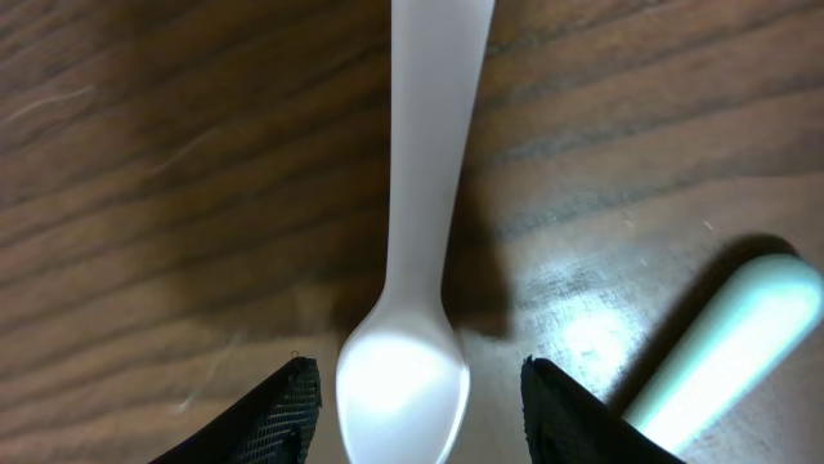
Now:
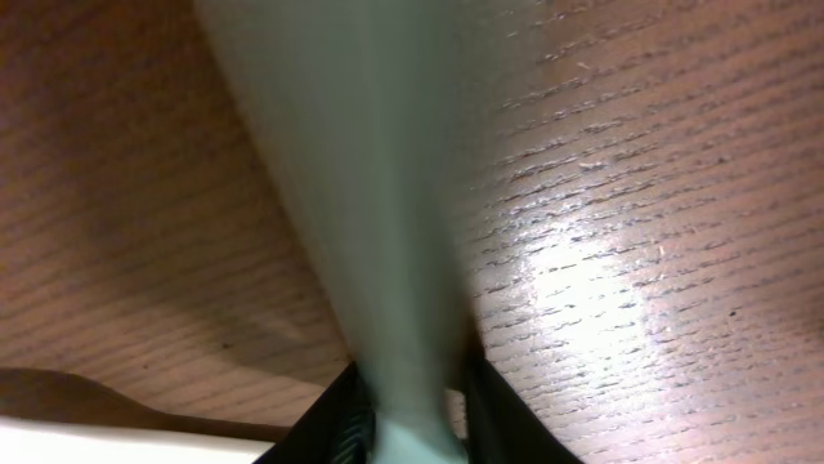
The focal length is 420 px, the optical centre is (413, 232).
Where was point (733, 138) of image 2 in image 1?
[769, 434]
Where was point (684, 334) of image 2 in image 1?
out of view
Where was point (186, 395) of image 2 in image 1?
out of view
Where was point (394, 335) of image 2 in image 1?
out of view
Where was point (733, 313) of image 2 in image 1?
out of view
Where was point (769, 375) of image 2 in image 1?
out of view
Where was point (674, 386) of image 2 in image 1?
out of view
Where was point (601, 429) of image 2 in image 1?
out of view
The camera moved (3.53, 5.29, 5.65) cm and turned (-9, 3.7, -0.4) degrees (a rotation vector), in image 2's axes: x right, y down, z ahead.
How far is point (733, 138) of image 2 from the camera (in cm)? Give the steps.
Match in image 1: (769, 434)
Lens distortion: small
With the camera's turn undone = (769, 434) rotated by (9, -3.7, 0.4) degrees = (705, 352)
Shift in y = 352 − 138 = 214 px
Pixels from centre = 352 − 232 = 120 px
Depth = (focal length × move down − pixels from centre × move ahead) ÷ shift = (420 × 5.29 − 120 × 5.65) ÷ 214 = (2221.8 − 678) ÷ 214 = 1543.8 ÷ 214 = 7.2 cm
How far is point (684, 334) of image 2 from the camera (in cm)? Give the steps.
Match in image 1: out of view, so can't triangulate
Depth by eye ≈ 9.1 cm
